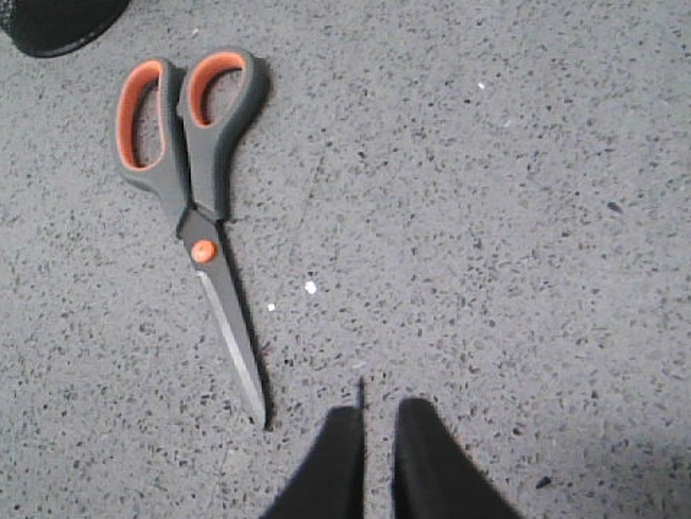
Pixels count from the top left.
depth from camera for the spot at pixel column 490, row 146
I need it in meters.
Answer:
About 0.281 m.
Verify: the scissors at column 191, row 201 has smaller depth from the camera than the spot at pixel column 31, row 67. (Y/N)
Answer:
Y.
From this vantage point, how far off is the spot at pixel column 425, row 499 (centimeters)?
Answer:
About 8.3 cm.
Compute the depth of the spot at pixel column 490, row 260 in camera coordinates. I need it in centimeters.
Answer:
About 25.8 cm.
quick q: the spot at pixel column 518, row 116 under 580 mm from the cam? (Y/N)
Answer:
Y.
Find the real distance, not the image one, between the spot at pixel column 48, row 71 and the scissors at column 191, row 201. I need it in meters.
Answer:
About 0.150 m.
